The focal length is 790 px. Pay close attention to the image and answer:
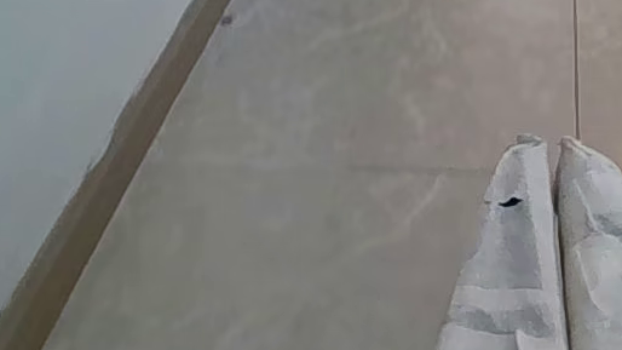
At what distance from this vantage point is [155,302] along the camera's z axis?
1.01 metres

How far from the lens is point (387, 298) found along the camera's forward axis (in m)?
0.95

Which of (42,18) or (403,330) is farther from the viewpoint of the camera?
(42,18)

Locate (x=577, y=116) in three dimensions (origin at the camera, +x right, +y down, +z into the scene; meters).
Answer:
(0.403, -0.089, 1.147)

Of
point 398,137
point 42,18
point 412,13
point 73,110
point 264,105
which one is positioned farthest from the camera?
point 412,13

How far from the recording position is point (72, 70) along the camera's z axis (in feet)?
3.46

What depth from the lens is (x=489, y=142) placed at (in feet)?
3.68

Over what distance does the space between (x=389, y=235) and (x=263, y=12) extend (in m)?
0.59

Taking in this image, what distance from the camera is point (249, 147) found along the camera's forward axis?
3.918 feet

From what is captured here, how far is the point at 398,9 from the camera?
1.42 meters

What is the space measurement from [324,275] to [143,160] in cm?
35.8

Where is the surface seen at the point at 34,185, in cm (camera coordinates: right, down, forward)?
(-30.9, 1.4, 98.8)

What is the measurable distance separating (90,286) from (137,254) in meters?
0.07

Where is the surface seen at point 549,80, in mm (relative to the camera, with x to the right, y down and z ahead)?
(380, -152, 1218)

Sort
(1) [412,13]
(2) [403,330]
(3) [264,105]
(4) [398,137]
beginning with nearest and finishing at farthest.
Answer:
(2) [403,330] < (4) [398,137] < (3) [264,105] < (1) [412,13]

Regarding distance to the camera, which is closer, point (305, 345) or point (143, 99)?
point (305, 345)

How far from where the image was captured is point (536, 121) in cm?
113.0

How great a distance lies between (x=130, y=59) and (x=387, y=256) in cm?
47.5

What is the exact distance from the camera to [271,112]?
49.20 inches

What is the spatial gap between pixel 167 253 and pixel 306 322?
223mm

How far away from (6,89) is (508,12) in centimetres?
82.1

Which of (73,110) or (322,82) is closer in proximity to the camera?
(73,110)

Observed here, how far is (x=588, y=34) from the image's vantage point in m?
1.29
